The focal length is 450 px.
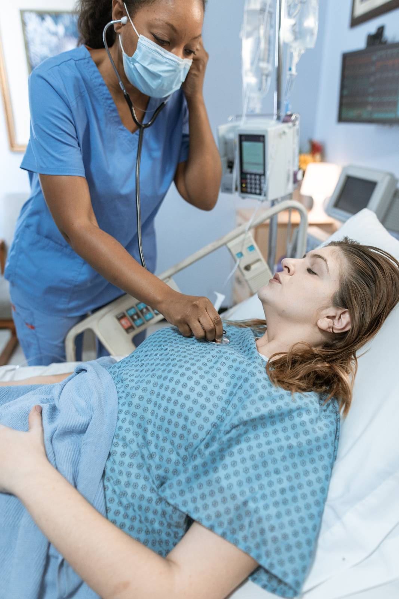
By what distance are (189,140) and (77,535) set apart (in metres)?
1.17

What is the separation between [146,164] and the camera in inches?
55.7

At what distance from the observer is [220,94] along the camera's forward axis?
264cm

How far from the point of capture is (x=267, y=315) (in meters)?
1.14

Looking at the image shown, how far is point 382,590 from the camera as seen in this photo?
0.81 metres

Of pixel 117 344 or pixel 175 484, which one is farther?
pixel 117 344

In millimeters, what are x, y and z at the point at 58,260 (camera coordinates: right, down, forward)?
(-457, -128, 1472)

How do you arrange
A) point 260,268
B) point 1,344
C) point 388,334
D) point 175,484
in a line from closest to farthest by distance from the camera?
point 175,484, point 388,334, point 260,268, point 1,344

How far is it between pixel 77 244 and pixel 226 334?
46 cm

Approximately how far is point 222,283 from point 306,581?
2206 mm

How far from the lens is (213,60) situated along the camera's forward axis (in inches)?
101

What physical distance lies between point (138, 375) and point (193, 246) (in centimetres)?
194

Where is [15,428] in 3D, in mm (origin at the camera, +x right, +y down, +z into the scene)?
(-390, 273, 961)

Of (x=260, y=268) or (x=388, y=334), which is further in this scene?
(x=260, y=268)

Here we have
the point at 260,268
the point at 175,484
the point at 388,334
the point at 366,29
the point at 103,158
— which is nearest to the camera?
the point at 175,484

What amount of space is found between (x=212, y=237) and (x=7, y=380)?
1776mm

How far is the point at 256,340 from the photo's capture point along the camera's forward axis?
1.22 metres

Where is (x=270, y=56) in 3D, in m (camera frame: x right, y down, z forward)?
(0.29, -0.99, 1.85)

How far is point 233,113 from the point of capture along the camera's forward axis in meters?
2.70

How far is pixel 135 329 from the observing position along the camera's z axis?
4.98 feet

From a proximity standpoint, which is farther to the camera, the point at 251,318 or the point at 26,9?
the point at 26,9

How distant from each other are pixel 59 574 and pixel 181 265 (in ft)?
3.10

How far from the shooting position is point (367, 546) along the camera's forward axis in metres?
0.85
